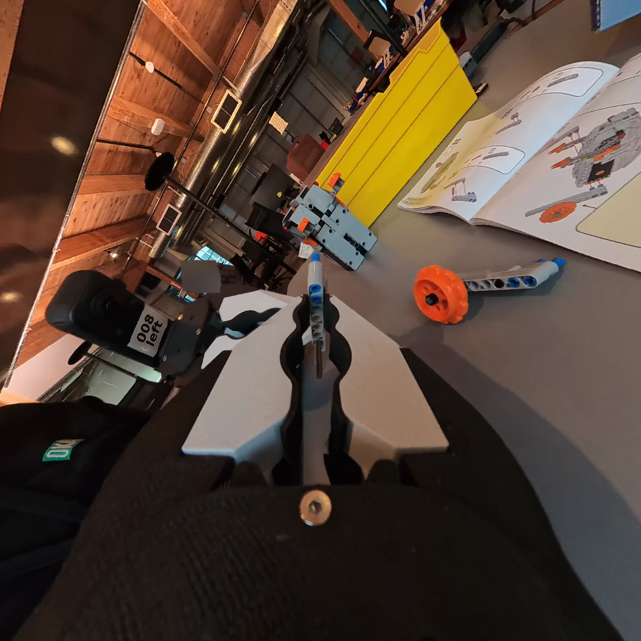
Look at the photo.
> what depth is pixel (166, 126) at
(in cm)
approx. 456.9 centimetres
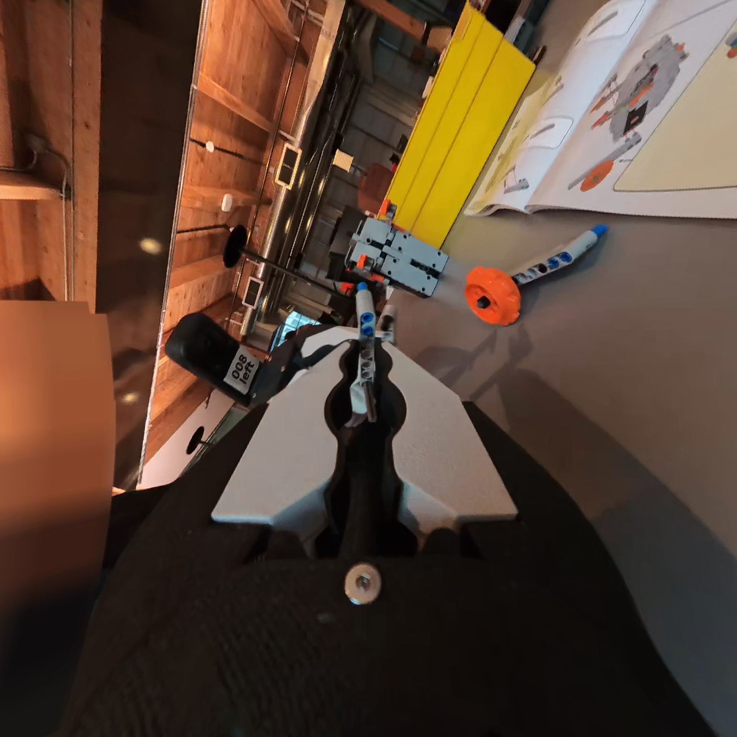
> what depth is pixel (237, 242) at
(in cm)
approx. 285.1 centimetres
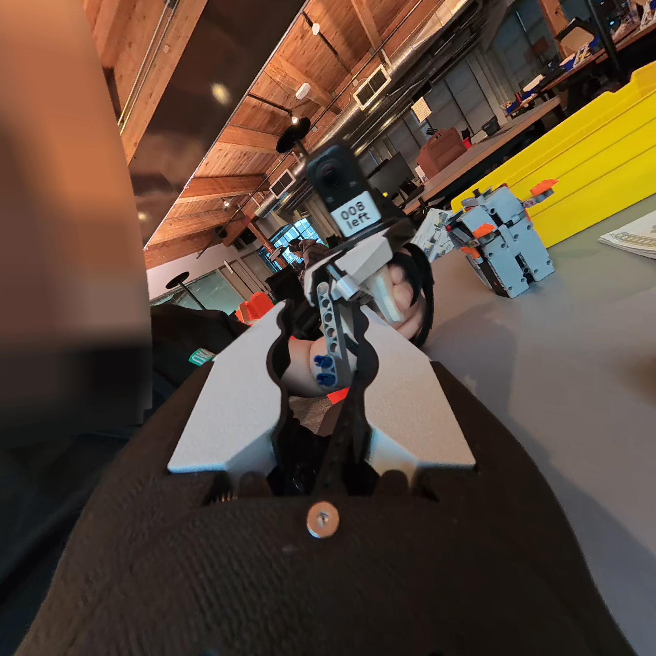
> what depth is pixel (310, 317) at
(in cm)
approx. 269.5 centimetres
